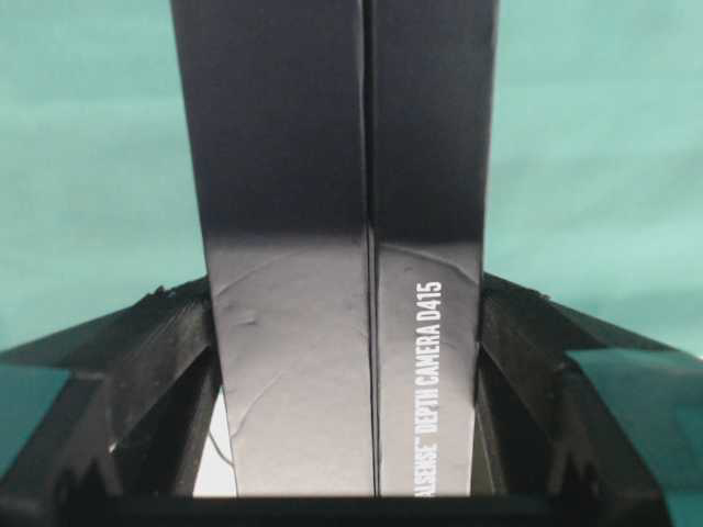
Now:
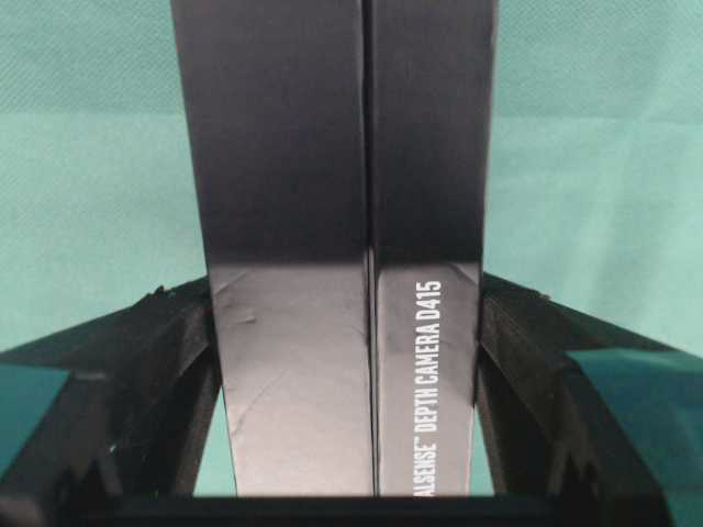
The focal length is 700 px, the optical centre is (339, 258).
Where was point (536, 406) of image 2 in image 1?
on the gripper
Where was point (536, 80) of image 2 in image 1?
hidden
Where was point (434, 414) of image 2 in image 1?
moved
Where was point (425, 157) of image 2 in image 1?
moved
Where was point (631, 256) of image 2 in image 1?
hidden
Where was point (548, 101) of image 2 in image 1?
hidden
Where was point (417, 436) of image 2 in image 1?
moved
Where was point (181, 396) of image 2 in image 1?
on the gripper
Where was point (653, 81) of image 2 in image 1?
hidden
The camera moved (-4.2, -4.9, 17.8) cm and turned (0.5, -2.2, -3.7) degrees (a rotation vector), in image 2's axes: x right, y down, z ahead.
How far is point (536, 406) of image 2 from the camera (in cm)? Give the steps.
In image 1: it moves with the camera, so can't triangulate
Depth ≈ 11.1 cm
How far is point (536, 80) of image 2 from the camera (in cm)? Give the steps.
In image 1: hidden, so can't triangulate
Depth ≈ 21.6 cm
